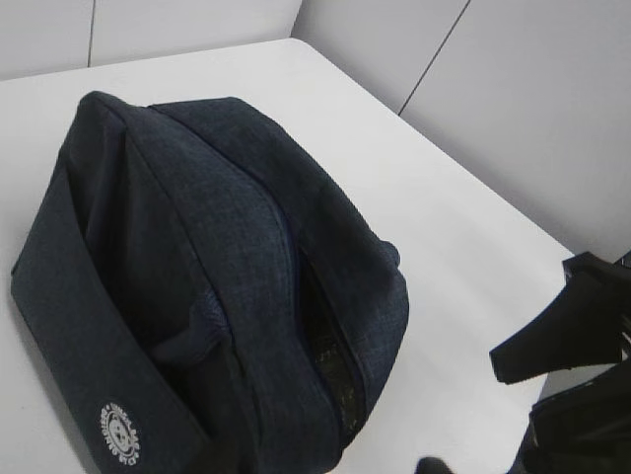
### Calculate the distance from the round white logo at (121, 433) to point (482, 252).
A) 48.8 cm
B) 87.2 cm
A

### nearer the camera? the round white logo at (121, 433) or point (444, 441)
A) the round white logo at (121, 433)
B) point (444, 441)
A

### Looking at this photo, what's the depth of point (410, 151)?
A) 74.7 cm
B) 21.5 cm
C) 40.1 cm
A

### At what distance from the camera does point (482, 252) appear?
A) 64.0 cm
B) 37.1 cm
A

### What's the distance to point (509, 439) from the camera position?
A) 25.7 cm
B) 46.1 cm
B

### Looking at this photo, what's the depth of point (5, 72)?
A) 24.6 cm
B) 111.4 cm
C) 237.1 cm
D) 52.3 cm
D

